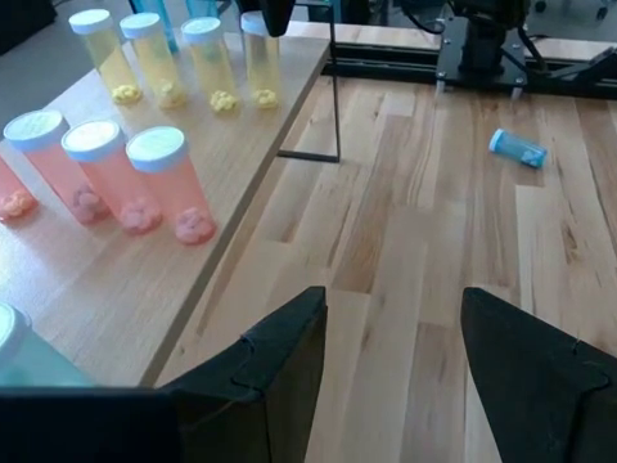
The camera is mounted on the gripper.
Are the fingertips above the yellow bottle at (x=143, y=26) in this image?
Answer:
no
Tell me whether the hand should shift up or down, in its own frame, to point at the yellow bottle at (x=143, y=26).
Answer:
up
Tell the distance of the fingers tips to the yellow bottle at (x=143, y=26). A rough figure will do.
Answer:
28 centimetres
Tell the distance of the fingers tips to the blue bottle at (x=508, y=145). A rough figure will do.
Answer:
43 centimetres
